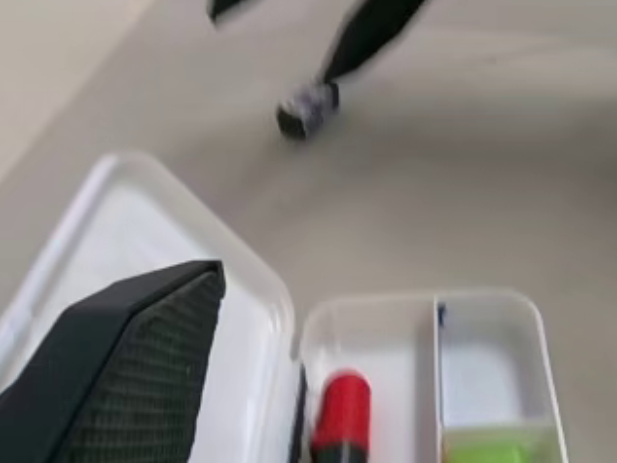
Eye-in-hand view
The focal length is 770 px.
the point at (362,401) or the point at (512,214) nearer camera: the point at (362,401)
the point at (109,203) observed depth: 23.6 cm
the point at (499,425) depth estimate: 23.0 cm
the point at (300,100) camera distance: 40.7 cm
